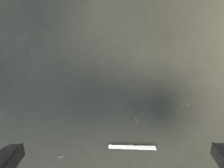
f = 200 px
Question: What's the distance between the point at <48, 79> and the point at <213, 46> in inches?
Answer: Roughly 4.8 inches.

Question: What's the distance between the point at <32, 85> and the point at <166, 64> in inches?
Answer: Roughly 4.5 inches.

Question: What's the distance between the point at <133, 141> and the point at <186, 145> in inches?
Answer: Roughly 1.6 inches.

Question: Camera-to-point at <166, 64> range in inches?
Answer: Roughly 4.9 inches.

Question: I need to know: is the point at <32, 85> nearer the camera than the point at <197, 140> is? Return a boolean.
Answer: False

